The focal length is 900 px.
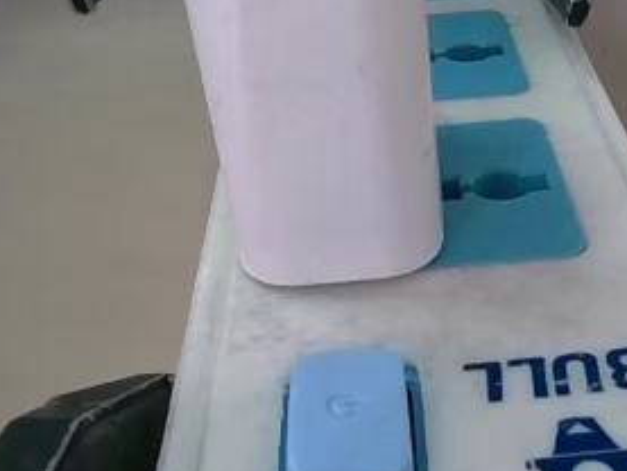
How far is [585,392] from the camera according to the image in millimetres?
79

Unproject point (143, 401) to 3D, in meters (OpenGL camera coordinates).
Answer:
(-0.017, -0.016, -0.088)

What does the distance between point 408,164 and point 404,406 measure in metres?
0.03

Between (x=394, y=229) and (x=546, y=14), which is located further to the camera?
(x=546, y=14)

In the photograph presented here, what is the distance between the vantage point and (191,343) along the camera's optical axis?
0.305 feet

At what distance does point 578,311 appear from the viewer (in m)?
0.09

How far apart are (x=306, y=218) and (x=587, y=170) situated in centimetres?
4.0

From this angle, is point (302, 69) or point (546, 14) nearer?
point (302, 69)

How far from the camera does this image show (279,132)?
0.09 m

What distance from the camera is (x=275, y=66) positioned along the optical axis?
8.4cm

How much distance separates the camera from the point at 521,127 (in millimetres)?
119

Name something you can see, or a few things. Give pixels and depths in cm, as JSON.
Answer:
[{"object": "power strip", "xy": [465, 456], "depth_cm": 7.5}, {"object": "blue switch", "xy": [349, 433], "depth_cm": 7.5}, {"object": "white charger", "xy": [297, 23], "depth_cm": 8.2}]

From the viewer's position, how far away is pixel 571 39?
0.462ft

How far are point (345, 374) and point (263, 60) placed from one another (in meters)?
0.03

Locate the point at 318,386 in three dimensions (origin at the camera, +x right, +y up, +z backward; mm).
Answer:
(0, -14, -80)

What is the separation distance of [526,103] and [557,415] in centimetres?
6.0

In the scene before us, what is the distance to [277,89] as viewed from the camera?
0.278 ft
